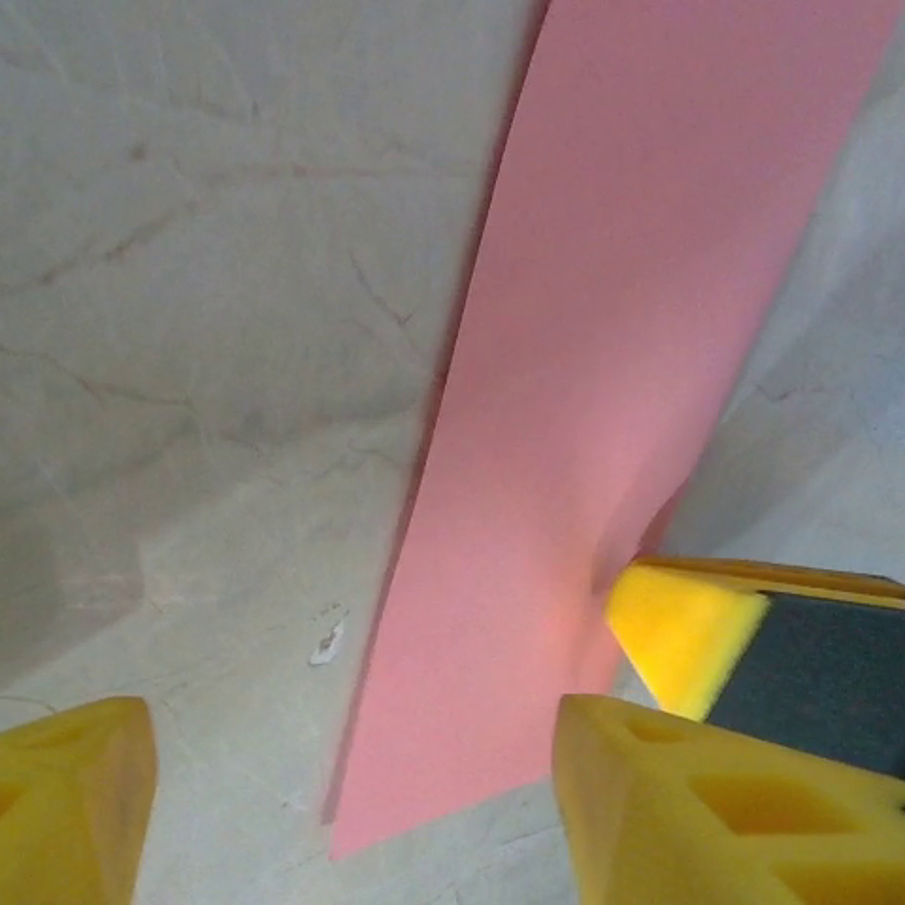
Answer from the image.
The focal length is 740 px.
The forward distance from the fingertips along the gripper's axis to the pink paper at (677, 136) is 3.6 inches.
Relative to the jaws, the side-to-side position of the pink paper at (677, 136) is 2.6 inches to the right.
